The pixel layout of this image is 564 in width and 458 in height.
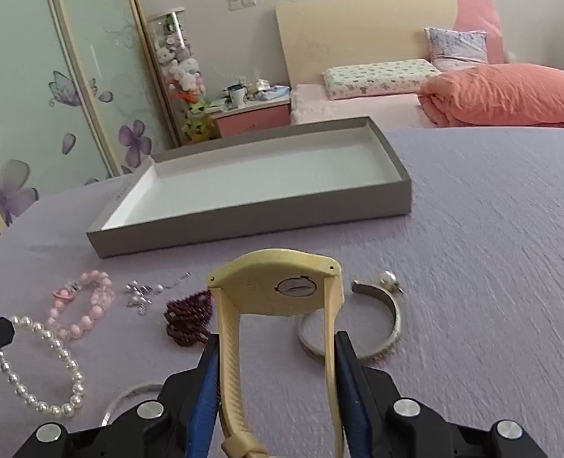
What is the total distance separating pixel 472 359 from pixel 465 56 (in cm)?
224.0

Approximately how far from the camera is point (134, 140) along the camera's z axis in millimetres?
1865

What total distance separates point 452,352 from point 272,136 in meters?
0.378

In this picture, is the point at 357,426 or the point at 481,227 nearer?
the point at 357,426

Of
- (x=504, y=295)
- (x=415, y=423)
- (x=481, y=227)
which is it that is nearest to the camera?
(x=415, y=423)

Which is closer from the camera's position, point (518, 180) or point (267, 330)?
point (267, 330)

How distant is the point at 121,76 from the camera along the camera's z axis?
174.2 centimetres

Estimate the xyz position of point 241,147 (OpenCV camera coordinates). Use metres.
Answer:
(-0.057, -0.117, 0.486)

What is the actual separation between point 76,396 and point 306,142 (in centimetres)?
40.4

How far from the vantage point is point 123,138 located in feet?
5.763

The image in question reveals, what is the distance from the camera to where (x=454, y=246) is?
25.5 centimetres

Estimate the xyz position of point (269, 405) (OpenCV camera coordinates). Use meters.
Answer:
(-0.007, 0.098, 0.177)

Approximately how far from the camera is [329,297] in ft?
0.384

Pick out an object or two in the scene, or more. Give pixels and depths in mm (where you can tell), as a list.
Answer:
- pearl bracelet (44, 363)
- purple tablecloth (534, 312): 184 mm
- yellow watch (280, 283): 123 mm
- grey shallow box (256, 193)

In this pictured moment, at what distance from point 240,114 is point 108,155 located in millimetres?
803

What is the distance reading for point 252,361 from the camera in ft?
0.674

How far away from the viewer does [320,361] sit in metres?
0.197

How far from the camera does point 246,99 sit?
6.762 ft
